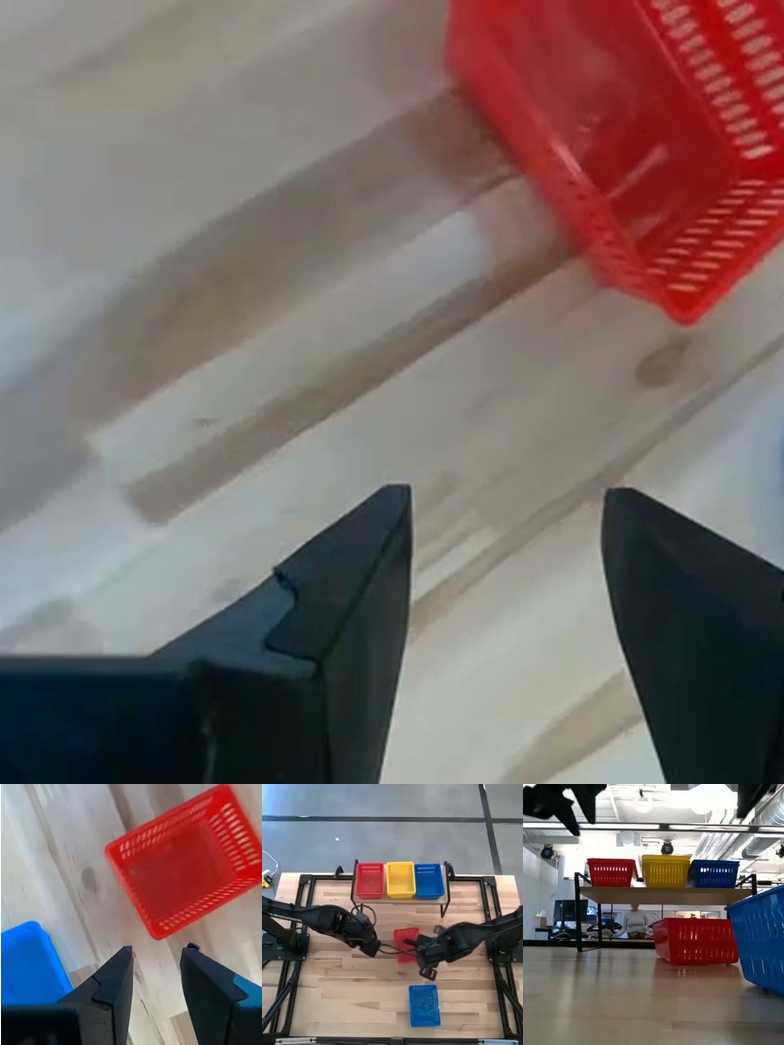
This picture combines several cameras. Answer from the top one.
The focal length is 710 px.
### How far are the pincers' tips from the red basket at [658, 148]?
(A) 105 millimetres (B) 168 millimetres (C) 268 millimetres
(C)

